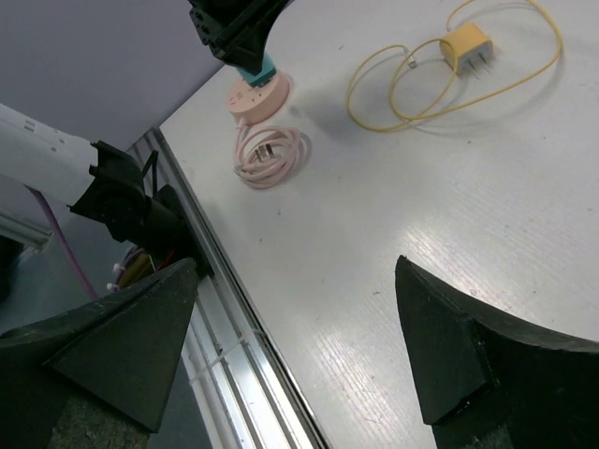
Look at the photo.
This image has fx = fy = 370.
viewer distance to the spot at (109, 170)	39.8 cm.
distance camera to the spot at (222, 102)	63.6 cm.
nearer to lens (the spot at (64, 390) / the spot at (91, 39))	The spot at (64, 390).
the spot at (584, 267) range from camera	27.4 cm.
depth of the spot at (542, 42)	38.5 cm.
